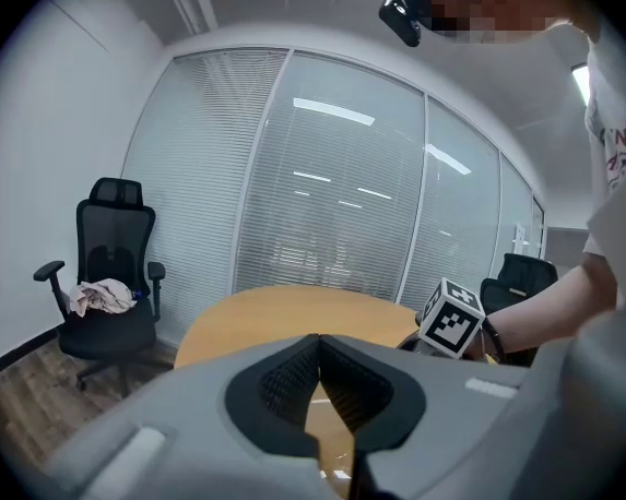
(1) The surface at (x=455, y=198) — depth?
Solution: The surface at (x=455, y=198) sits about 102.9 cm away.
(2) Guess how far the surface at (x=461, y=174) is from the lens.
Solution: 101.9 cm or so.
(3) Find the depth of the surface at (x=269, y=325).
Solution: Depth: 44.1 cm.
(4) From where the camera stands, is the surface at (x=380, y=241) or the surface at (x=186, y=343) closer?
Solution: The surface at (x=186, y=343) is closer to the camera.
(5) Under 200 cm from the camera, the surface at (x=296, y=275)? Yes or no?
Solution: Yes.
